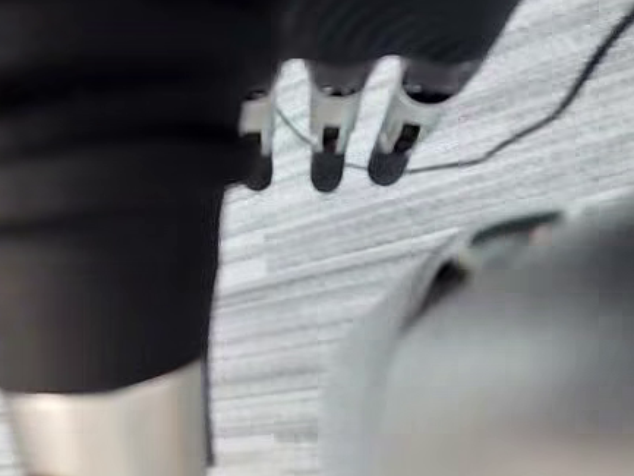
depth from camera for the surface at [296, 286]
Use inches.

About 27.6 inches

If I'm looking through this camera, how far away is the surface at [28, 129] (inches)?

About 1.5 inches

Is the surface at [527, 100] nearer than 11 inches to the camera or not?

No

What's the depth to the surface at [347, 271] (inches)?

About 26.7 inches

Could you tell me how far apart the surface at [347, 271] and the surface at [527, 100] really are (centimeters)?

About 32.5 centimeters

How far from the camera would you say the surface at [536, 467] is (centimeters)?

About 12.9 centimeters

